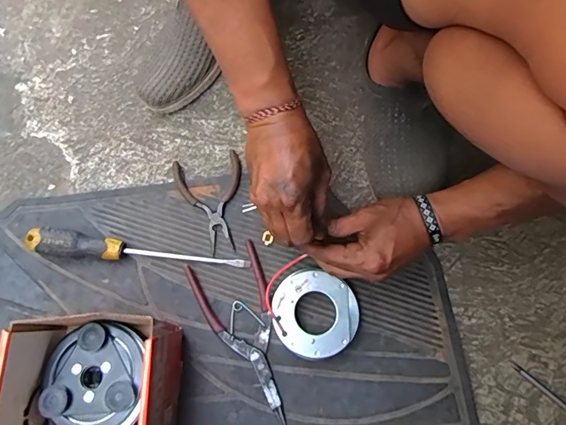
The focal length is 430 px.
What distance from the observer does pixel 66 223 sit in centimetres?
52.5

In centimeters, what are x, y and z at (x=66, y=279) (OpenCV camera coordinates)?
(-26.0, 8.0, 51.2)

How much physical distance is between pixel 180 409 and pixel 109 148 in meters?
0.329

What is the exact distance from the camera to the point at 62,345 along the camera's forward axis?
0.447 m

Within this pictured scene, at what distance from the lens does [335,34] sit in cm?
56.5

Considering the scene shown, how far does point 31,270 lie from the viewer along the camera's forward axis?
1.669ft

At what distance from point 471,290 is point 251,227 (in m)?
0.267

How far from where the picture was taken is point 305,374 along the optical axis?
1.601 ft

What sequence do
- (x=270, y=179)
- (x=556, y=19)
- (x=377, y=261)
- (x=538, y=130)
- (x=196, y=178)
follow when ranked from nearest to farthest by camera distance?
1. (x=556, y=19)
2. (x=538, y=130)
3. (x=270, y=179)
4. (x=377, y=261)
5. (x=196, y=178)

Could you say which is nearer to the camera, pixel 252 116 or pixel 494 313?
pixel 252 116

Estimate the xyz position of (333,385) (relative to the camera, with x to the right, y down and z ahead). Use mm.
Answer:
(54, 186, 489)

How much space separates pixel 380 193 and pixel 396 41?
171mm

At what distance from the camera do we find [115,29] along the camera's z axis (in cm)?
61.3

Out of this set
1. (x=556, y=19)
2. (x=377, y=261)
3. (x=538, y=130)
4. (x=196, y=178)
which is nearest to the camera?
(x=556, y=19)

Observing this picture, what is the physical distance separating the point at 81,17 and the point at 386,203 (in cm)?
54.5

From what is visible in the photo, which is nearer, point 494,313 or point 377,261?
point 377,261

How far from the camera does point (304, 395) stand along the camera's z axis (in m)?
0.484

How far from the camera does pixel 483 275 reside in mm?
528

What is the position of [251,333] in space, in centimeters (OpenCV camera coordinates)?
(-3.6, 13.4, 49.0)

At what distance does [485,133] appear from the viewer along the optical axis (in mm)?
237

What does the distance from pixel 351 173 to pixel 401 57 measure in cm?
15.9

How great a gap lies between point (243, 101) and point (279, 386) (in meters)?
0.307

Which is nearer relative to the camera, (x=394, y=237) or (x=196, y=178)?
(x=394, y=237)
